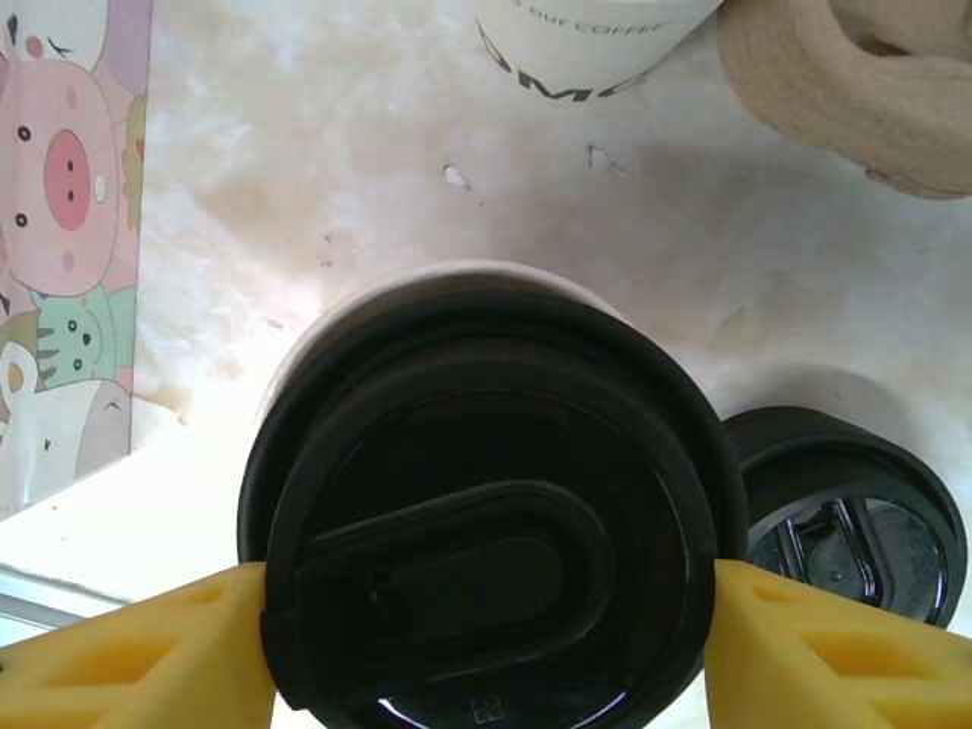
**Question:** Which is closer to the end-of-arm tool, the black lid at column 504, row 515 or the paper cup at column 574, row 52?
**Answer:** The black lid.

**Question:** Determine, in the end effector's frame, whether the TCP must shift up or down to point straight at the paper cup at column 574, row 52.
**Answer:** Up.

